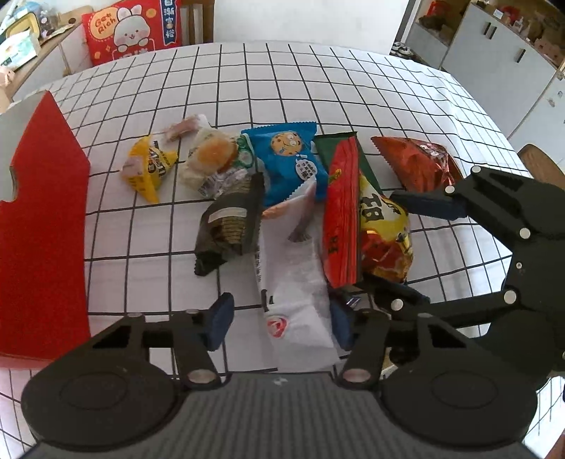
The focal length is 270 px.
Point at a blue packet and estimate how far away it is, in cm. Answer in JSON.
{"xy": [281, 147], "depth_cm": 20.4}
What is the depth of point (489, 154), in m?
0.31
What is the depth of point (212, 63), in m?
0.32
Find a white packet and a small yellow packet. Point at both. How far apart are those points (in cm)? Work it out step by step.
White packet: at (291, 279), depth ≈ 14.4 cm
Small yellow packet: at (146, 166), depth ≈ 18.9 cm
Offset across the image ≈ 14.0 cm
Depth offset = 18.9 - 14.4 = 4.5 cm
Total distance = √(offset across the image² + depth offset²) = √(14.0² + 4.5²) = 14.7 cm
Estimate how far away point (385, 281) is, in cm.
13.8
